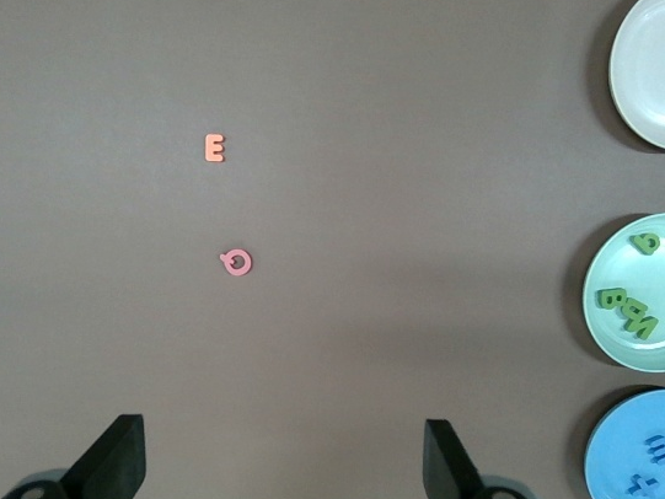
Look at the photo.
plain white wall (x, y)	Not visible.
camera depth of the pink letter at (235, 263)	584 millimetres.
